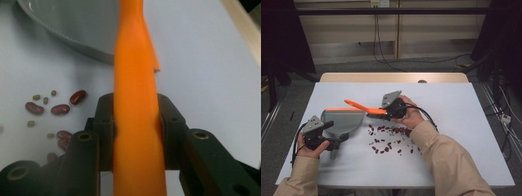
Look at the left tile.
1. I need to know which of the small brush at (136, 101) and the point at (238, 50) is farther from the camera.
point at (238, 50)
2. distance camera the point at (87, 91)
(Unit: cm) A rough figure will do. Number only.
17
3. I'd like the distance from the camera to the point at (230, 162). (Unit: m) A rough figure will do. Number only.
0.06
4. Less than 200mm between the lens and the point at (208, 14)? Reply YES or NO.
NO
